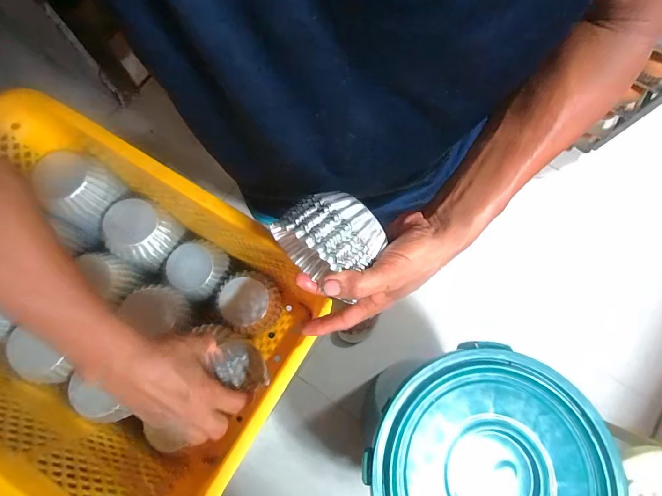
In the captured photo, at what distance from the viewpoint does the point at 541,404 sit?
653mm

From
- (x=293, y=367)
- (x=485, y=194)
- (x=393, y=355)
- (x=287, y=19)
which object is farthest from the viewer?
(x=393, y=355)

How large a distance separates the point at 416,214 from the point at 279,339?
0.44 meters

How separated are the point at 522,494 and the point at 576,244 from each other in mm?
1356

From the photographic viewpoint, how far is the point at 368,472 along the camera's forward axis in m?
0.62

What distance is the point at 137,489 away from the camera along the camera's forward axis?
17.31 inches

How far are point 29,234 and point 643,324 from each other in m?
1.70

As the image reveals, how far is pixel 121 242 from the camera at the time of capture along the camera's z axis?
0.53 meters

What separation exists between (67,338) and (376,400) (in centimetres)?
93.5

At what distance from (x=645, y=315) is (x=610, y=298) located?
0.13 metres

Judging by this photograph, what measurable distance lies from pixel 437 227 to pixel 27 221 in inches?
12.88

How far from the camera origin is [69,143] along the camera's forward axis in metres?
0.52

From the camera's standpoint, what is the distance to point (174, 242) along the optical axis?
23.52 inches

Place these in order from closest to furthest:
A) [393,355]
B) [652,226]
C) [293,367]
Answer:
[293,367], [393,355], [652,226]

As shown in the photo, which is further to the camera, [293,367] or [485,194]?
[293,367]

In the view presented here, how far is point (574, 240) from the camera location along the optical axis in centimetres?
165.4

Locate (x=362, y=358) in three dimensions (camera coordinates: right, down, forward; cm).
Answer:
(10.3, 35.9, 115.6)

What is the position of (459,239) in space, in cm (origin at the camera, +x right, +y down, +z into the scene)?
(10.9, -0.7, 30.1)

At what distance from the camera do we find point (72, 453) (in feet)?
1.37

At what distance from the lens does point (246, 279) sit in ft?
1.85

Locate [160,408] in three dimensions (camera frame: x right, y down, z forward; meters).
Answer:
(-0.164, 0.155, 0.342)

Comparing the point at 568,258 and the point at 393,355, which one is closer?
the point at 393,355

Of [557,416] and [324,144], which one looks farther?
[557,416]
